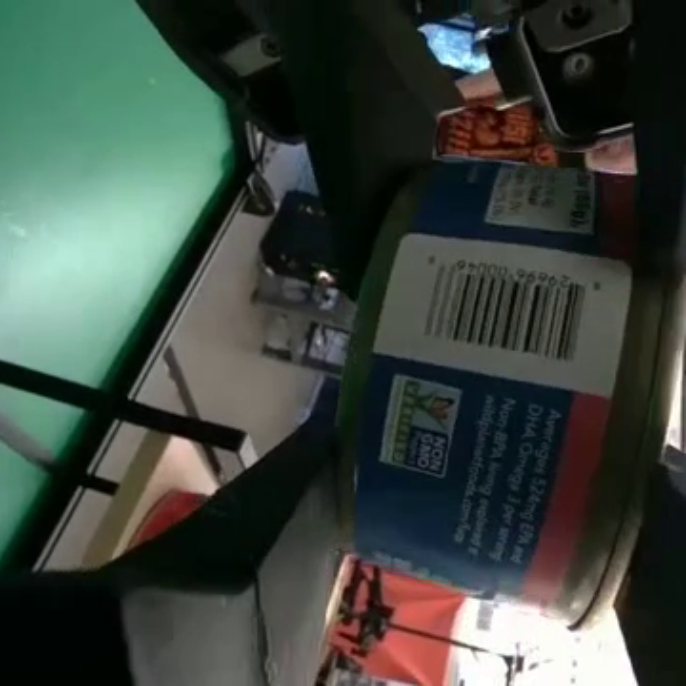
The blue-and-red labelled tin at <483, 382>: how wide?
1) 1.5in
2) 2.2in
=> 1
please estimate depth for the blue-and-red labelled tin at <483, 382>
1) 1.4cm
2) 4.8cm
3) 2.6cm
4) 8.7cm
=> 4
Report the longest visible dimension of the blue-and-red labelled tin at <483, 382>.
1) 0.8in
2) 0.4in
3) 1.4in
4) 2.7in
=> 4
